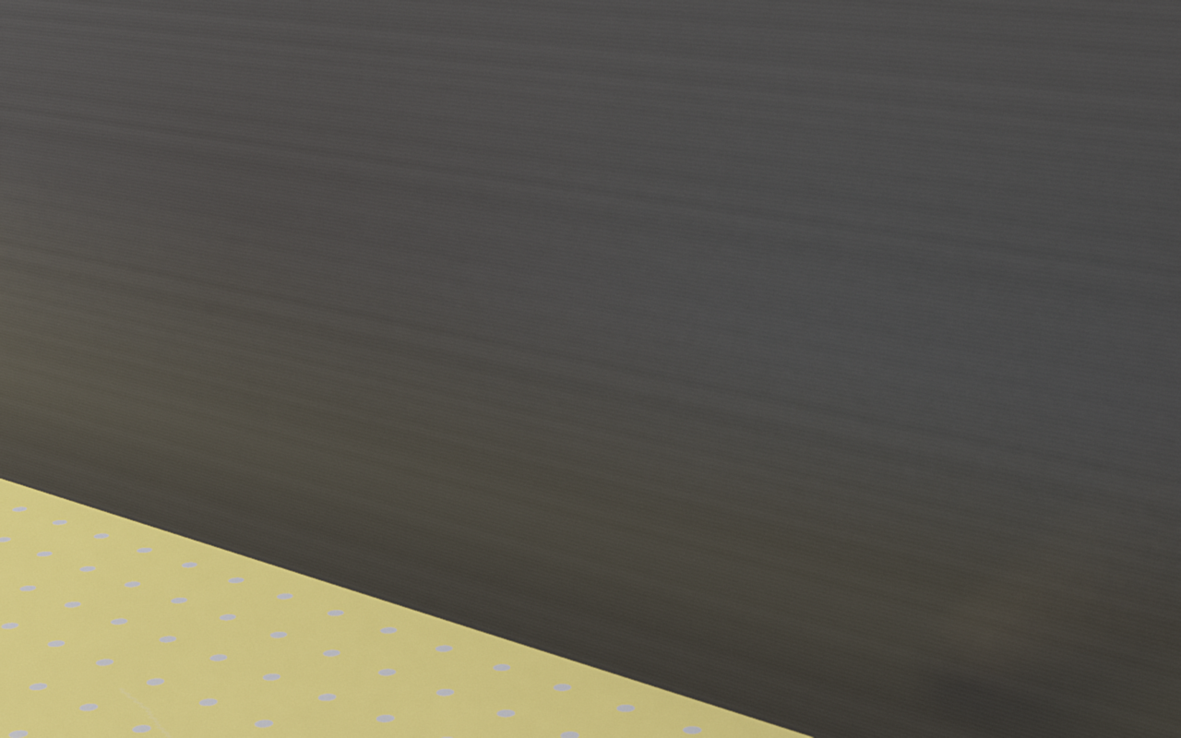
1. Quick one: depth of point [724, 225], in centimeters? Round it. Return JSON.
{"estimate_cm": 33}
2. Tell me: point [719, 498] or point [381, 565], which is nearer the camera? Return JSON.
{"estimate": "point [719, 498]"}
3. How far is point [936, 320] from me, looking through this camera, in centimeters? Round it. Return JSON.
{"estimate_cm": 31}
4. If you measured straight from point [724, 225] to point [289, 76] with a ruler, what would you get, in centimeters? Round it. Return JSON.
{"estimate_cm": 10}
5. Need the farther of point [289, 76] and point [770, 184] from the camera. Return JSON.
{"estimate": "point [289, 76]"}
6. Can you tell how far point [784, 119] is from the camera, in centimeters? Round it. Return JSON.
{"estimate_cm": 32}
